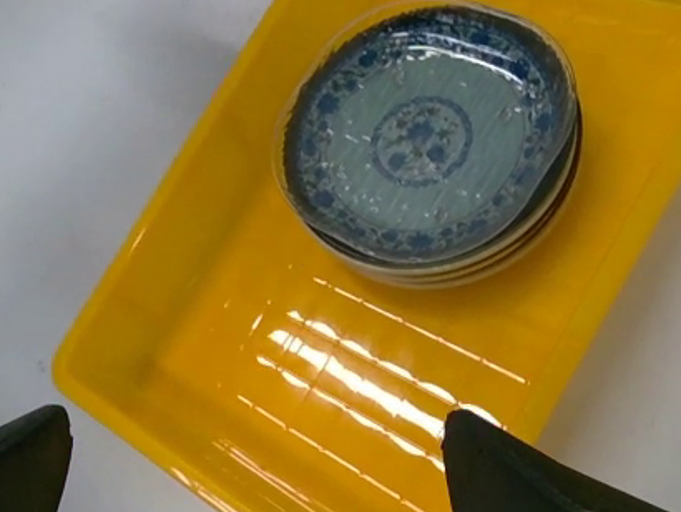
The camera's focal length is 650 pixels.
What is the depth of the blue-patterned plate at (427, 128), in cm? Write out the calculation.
Physical span ≈ 14.7 cm
Edge pixels: (359, 252), (492, 12)
Span in the image = √((492 - 359)² + (252 - 12)²) = 274 px
Distance = focal length · physical span / span in the image = 650 · 14.7 / 274 = 34.9 cm
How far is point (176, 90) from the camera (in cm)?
47.8
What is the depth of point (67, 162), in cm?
50.1
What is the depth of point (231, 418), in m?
0.386
